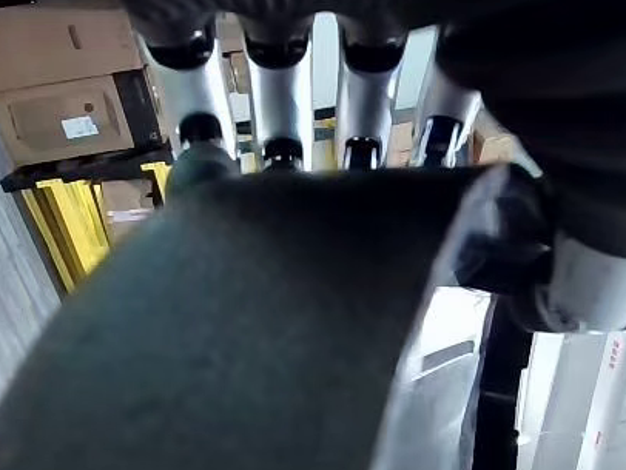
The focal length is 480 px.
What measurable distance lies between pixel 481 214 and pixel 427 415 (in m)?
0.06

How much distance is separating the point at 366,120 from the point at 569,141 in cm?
8.2

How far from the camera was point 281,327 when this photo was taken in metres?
0.07

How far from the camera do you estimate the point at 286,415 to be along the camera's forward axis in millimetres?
63

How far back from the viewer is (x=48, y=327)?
0.205ft

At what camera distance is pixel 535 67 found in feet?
0.21

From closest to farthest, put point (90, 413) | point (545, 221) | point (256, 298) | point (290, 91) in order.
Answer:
1. point (90, 413)
2. point (256, 298)
3. point (545, 221)
4. point (290, 91)

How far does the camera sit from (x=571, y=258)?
96 mm

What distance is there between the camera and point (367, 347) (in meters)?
0.07

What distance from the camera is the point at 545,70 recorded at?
0.06m

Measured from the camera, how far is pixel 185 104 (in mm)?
126

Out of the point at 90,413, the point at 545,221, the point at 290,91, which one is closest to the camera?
the point at 90,413

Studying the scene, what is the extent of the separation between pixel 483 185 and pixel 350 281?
0.108 feet

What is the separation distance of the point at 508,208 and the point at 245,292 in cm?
6.0

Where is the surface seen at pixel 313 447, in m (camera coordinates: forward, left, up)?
(0.062, 0.000, -0.029)

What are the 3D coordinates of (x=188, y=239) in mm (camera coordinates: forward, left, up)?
(74, 19, -1)

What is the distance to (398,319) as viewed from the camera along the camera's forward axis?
0.07m

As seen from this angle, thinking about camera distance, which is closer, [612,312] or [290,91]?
[612,312]

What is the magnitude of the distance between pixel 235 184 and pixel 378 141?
0.213 ft

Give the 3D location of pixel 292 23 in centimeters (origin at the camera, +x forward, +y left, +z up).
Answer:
(10.2, 0.4, 4.3)

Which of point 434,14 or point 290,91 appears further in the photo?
point 290,91

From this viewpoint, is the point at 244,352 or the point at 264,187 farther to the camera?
the point at 264,187

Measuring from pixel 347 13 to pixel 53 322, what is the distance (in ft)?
0.22
